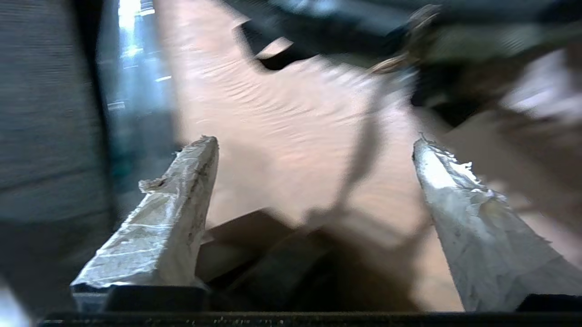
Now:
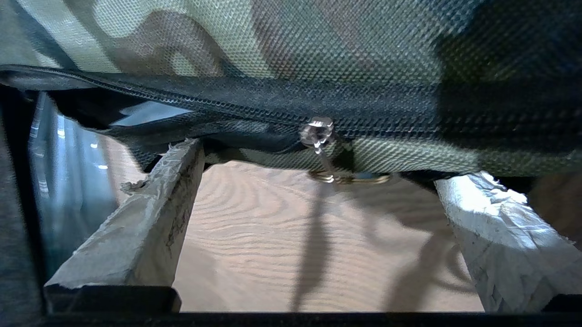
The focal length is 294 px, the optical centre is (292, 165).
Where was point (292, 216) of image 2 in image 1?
[351, 112]
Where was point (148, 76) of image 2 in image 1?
out of view
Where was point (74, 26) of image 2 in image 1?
out of view
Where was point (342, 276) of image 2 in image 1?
[392, 162]
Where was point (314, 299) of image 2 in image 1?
[364, 185]
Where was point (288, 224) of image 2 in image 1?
[346, 120]
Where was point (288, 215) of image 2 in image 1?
[348, 112]
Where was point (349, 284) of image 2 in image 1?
[398, 169]
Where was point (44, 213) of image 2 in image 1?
[116, 120]
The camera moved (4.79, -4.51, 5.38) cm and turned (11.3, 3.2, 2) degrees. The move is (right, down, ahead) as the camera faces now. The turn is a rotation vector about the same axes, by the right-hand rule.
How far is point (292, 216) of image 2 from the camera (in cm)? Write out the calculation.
Same point in image 1: (351, 112)
Lens distortion: small
Without the rotation = (351, 112) rotated by (-11.3, -3.2, -2) degrees = (332, 169)
Parallax in y = 169 − 216 = -47 px
Pixels from centre = 169 − 165 = 4 px
Depth = (focal length × move down − pixels from centre × move ahead) / parallax = (294 × (-4.51) − 4 × 5.38) / (-47) = (-1325.94 − 21.52) / (-47) = -1347.46 / (-47) = 28.7 cm
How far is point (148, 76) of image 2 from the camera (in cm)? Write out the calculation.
Same point in image 1: out of view, so can't triangulate
Depth ≈ 11.0 cm
